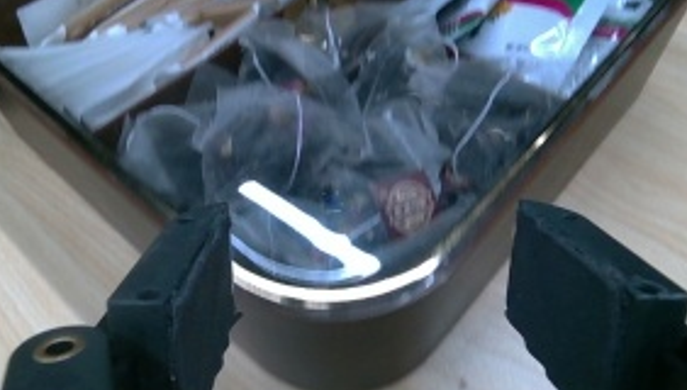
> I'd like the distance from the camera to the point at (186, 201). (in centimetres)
16.6 centimetres.
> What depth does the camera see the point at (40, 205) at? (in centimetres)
22.7 centimetres.
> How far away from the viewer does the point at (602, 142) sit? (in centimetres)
24.0 centimetres.
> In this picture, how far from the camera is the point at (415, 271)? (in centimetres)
12.9 centimetres.
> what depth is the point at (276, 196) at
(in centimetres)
16.3 centimetres.
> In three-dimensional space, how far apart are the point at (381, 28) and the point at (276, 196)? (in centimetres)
8.4 centimetres.
